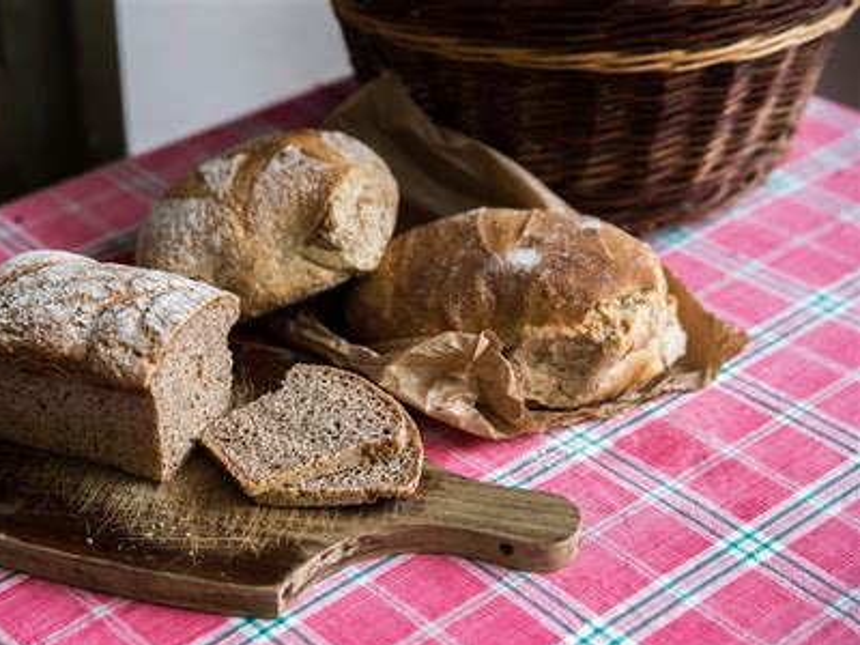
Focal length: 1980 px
When sizing up the bread slice on board seen at <314, 437> and the bread roll seen at <532, 299>, the larger one is the bread roll.
The wooden cutting board seen at <205, 525> sits 104.5 centimeters from the camera.
Looking through the camera, the rectangular dark bread loaf seen at <93, 360> is about 105.5 centimeters away.
From the viewpoint of this photo, the bread roll seen at <532, 299> is 112.8 centimeters away.
From where the picture was taken, the bread slice on board seen at <314, 437> is about 107.9 centimeters away.
